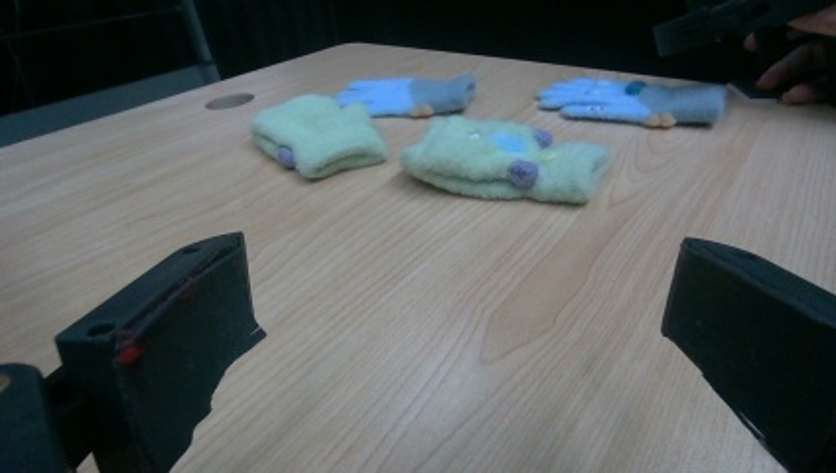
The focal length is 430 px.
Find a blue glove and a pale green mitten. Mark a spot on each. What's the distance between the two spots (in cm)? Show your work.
Blue glove: at (645, 103), depth ≈ 32.1 cm
Pale green mitten: at (489, 160), depth ≈ 24.0 cm
Gap in the image plane ≈ 14.4 cm
Depth gap = 32.1 - 24.0 = 8.1 cm
Distance = sqrt(gap in the image plane^2 + depth gap^2) = sqrt(14.4^2 + 8.1^2) = 16.5 cm
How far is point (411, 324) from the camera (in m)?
0.175
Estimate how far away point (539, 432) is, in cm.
13.4
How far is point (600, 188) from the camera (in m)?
0.249
